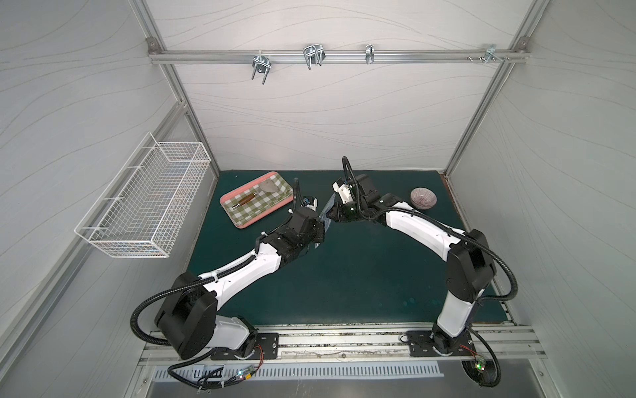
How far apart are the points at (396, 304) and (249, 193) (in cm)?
77.2
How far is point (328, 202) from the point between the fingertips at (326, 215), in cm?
4.9
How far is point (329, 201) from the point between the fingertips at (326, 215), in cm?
5.2
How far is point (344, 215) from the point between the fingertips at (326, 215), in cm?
10.9
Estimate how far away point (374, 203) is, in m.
0.65
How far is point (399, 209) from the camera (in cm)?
59.0
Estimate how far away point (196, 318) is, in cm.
41.3
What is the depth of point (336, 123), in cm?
108.9
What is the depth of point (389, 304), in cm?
83.4
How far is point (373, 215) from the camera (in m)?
0.64
